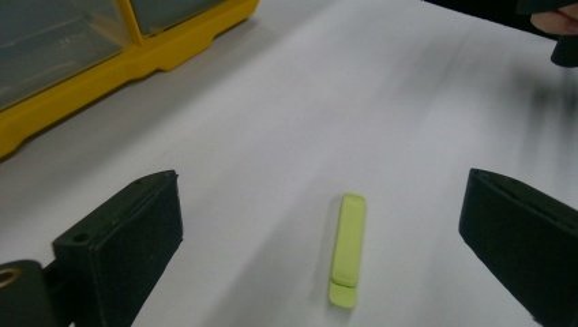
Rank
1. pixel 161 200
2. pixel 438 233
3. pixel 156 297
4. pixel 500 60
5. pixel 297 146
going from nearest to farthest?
pixel 161 200
pixel 156 297
pixel 438 233
pixel 297 146
pixel 500 60

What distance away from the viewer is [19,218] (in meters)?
0.162

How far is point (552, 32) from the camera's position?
23.4 cm

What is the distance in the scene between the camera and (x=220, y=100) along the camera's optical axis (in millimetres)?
233

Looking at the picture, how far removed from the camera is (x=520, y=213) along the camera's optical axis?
0.237ft

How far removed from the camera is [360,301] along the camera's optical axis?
14.8 cm

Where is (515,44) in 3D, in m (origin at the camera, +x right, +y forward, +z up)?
(0.245, 0.317, 0.129)

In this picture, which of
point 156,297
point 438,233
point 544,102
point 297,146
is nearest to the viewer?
point 156,297

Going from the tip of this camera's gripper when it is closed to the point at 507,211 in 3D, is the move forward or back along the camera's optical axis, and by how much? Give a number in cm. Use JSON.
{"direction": "back", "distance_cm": 3.8}

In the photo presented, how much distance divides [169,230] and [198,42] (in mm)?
222

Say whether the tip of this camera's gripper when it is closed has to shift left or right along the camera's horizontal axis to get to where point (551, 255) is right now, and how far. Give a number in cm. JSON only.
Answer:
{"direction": "right", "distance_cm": 4.9}

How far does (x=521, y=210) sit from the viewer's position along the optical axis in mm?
72

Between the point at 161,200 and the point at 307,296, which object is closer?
the point at 161,200

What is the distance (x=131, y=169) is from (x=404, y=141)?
0.619 ft

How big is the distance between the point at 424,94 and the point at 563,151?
109 mm

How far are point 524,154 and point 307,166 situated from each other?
0.164m

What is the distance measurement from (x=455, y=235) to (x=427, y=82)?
0.149m

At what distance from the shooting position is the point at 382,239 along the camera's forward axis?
0.557ft

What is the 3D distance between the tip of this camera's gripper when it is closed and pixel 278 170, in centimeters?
8.3

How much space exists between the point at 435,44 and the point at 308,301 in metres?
0.289

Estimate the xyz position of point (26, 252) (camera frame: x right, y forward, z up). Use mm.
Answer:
(-135, 151, -46)

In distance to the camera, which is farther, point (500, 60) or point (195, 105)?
point (500, 60)

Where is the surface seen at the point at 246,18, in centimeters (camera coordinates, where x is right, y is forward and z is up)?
(-4.6, 31.3, 15.5)

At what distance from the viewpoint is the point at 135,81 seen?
240mm

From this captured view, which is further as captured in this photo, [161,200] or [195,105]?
[195,105]

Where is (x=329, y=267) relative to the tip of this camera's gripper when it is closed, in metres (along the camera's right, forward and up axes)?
(0.012, 0.044, -0.048)

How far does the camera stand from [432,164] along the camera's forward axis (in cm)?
20.6
